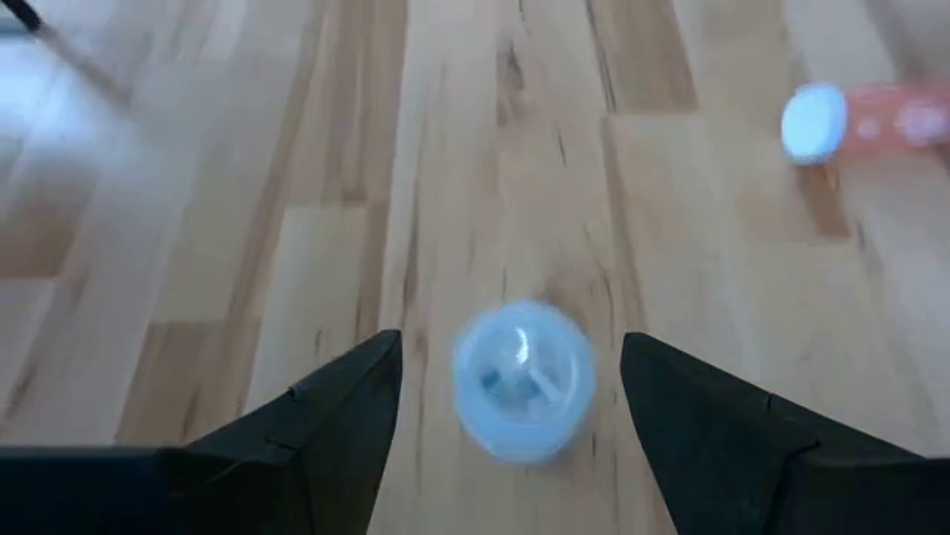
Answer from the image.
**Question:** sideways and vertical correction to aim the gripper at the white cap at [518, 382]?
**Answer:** 0.1 cm to the left / 0.3 cm down.

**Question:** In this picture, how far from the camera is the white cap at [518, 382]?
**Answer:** ~10.4 cm.

